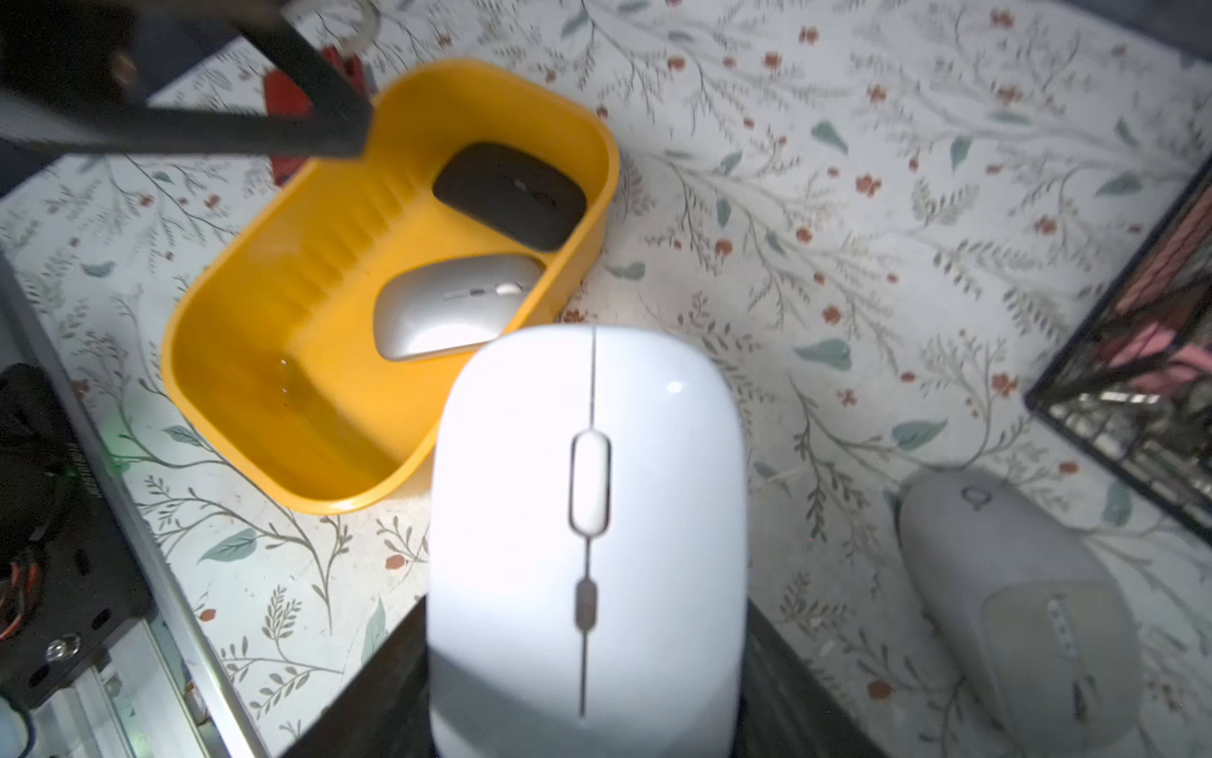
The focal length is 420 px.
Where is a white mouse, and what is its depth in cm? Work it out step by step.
Location: (591, 543)
Edges: (428, 541), (747, 541)
Size in the image = 747 - 428 = 319 px
Physical size ≈ 5.3 cm
Depth = focal length * physical size / size in the image = 420 * 5.3 / 319 = 7.0 cm
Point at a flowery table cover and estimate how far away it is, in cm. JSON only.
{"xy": [903, 175], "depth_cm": 29.0}
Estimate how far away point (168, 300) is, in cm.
30.3
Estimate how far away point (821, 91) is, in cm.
31.9
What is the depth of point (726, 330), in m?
0.263
